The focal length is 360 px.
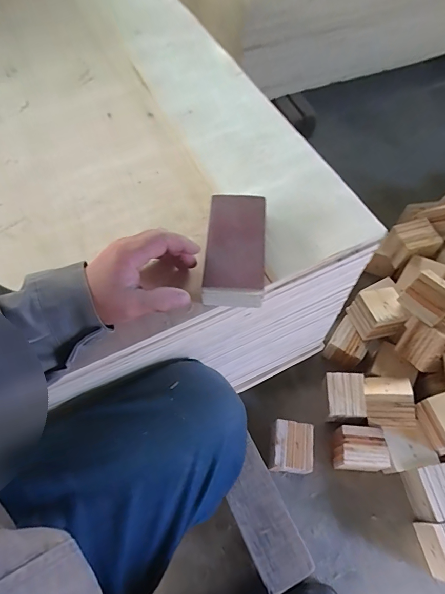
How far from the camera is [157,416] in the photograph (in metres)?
0.41

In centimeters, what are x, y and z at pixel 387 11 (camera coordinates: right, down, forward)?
(65.9, -113.7, 143.8)

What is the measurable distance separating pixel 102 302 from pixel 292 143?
0.41m

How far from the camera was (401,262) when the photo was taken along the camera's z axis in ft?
3.12

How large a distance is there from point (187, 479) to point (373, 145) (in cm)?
175.8

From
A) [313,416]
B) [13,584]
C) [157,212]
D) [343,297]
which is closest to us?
[13,584]

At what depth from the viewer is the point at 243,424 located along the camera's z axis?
45.1cm

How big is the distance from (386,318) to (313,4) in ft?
3.88

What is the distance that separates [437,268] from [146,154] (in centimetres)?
73.2

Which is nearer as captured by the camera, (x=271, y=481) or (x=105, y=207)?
(x=105, y=207)

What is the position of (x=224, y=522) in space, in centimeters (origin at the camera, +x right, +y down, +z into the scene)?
(0.4, 47.3, 75.8)

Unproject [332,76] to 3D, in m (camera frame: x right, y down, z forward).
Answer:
(0.495, -0.987, 1.617)

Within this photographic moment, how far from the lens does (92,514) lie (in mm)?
368

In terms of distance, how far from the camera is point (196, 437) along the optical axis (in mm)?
413

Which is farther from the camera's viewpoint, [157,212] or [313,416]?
[313,416]

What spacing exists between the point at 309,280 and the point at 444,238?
0.68 m

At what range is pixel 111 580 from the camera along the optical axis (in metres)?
0.37

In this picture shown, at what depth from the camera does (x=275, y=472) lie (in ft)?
2.63

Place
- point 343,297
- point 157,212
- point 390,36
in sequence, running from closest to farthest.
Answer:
point 157,212 → point 343,297 → point 390,36

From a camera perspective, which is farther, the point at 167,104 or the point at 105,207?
the point at 167,104

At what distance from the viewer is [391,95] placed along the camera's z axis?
5.471 feet

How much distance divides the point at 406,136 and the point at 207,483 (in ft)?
6.00

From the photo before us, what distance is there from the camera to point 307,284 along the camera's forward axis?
49.9cm
